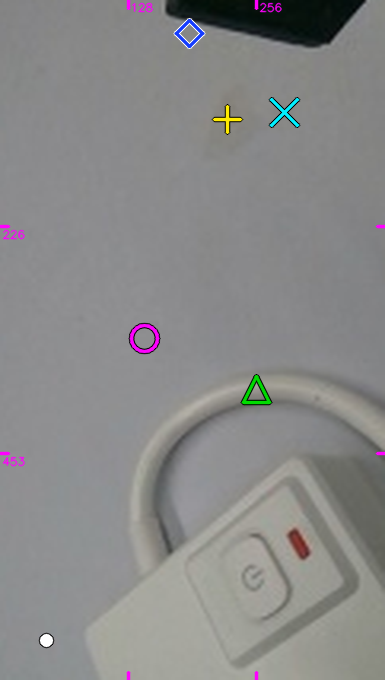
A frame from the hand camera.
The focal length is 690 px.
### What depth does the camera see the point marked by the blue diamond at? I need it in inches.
9.3in

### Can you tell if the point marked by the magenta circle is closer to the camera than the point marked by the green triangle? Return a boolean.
false

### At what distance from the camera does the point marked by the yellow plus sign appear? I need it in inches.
8.6in

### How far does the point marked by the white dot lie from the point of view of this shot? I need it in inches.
8.9in

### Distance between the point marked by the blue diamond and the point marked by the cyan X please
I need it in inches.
2.1in

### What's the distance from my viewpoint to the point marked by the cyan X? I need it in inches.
8.1in

